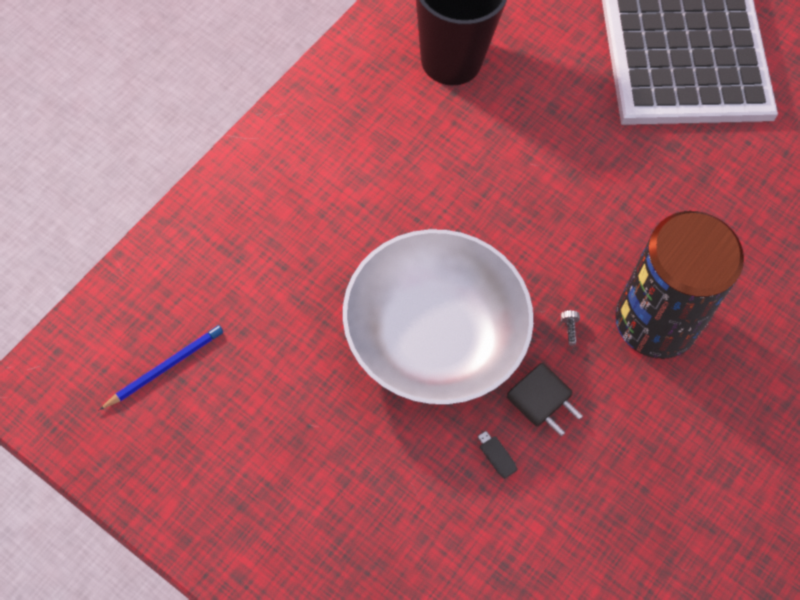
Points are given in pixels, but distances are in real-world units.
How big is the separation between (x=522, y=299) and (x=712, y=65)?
28.8 centimetres

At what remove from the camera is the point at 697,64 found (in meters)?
1.050

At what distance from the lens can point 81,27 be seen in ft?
6.816

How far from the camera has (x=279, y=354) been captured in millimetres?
942

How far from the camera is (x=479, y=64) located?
1.035 metres

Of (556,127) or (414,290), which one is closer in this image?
(414,290)

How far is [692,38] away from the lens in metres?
1.061

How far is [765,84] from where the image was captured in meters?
1.049

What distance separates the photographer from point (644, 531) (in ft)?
2.947

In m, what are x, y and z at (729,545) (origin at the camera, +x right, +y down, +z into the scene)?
(0.237, 0.176, 0.897)

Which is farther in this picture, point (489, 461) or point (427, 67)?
point (427, 67)

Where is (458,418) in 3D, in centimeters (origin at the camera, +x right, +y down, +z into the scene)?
(4.3, 8.8, 92.7)

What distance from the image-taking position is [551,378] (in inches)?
36.58

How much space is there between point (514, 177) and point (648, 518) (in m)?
0.294

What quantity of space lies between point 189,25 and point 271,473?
1348mm

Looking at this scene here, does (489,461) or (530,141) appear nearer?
(489,461)

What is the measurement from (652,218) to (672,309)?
0.152 m
